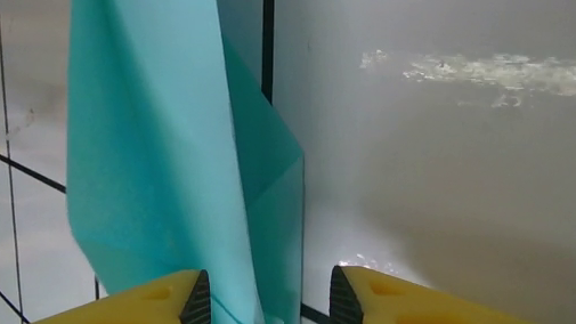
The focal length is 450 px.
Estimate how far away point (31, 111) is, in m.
0.232
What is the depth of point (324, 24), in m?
0.107
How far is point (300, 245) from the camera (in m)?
0.120
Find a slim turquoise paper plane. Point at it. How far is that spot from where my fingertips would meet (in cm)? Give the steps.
Where the fingertips would meet: pixel (270, 292), depth ≈ 9.3 cm
Slim turquoise paper plane: pixel (186, 163), depth ≈ 11.4 cm
Forward = object depth - fingertip depth = 11.4 - 9.3 = 2.1 cm
Right of the fingertips ≈ -2.1 cm
Down from the fingertips ≈ -2.5 cm
Distance = √(forward² + right² + down²) = √(2.1² + (-2.1)² + (-2.5)²) = 3.9 cm
